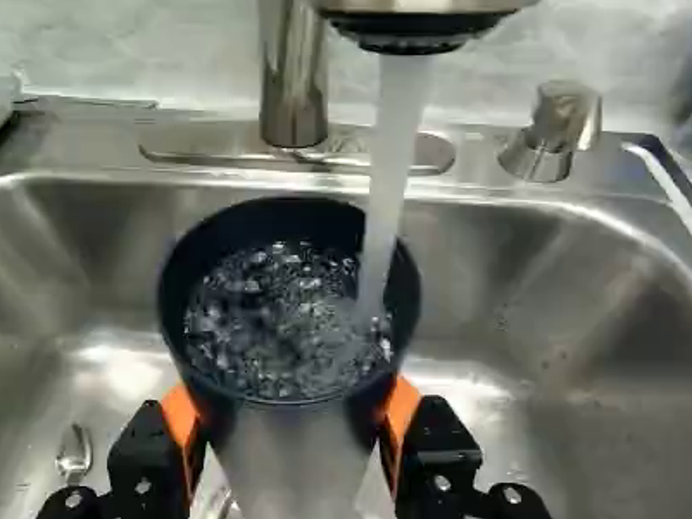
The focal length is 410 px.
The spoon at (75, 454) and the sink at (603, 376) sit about 45.8 cm from each other.
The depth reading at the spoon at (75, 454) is 34.1 cm.
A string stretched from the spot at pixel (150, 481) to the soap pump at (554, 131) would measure 33.4 cm.
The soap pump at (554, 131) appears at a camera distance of 32.6 cm.
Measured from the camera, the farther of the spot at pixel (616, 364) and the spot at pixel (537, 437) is the spot at pixel (537, 437).
